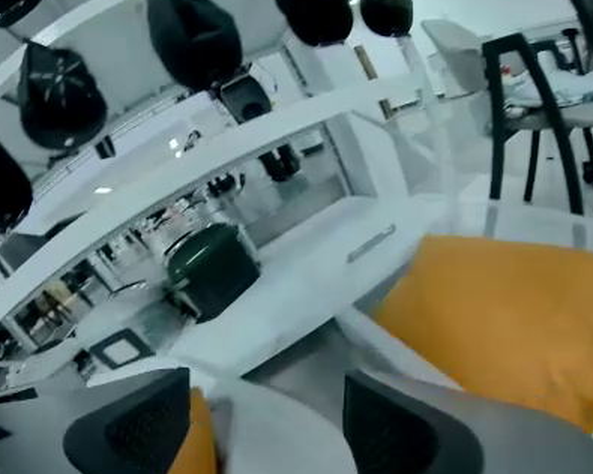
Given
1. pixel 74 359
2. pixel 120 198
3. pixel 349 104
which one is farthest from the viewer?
pixel 74 359

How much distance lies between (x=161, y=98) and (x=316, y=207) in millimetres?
871

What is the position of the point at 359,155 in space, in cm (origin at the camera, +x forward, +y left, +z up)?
(105.7, -30.3, 39.0)

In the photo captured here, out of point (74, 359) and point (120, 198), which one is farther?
point (74, 359)

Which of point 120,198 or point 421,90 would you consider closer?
point 120,198

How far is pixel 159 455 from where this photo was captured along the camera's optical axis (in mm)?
50

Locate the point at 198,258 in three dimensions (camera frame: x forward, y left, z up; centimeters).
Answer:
(65.4, 30.0, -6.5)

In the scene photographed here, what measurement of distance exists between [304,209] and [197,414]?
1.033m

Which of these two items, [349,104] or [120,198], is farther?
[349,104]

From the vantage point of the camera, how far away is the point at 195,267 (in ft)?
2.101

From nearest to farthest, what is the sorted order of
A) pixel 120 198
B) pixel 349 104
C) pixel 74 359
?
pixel 120 198, pixel 349 104, pixel 74 359

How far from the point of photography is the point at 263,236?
1.087 m

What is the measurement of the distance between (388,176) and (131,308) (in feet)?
4.020

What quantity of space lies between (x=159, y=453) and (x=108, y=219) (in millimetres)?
410

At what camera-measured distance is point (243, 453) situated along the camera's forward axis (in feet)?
0.599

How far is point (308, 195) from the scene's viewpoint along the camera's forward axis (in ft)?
3.807

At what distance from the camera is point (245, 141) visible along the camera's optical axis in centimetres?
40.2

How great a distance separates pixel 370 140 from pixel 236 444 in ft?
3.860

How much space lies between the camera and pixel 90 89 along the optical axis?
259 millimetres

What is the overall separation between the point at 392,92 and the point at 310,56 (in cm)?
60.6

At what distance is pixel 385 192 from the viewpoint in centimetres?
112.0

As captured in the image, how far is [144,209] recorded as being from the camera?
35.1 centimetres

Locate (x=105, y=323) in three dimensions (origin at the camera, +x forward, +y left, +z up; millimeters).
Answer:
(518, 580, -257)
